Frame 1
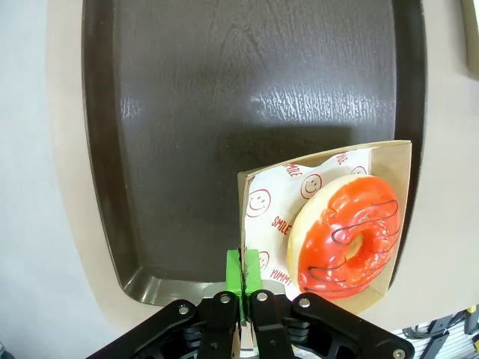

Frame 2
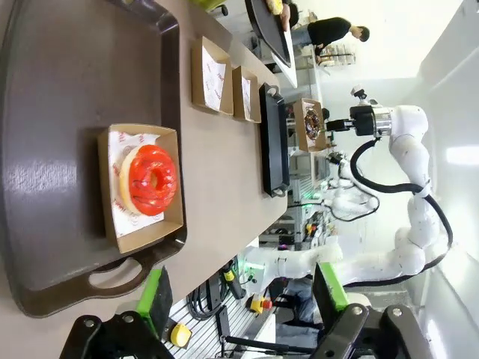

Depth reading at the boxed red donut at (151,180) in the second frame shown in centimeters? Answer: 34.0 cm.
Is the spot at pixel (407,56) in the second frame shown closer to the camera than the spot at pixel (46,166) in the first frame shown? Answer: No.
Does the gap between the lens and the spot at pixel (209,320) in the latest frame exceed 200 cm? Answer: No.
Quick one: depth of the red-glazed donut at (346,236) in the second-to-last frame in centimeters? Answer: 15.1 cm.
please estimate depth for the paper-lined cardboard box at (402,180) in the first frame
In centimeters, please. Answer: 17.0 cm.
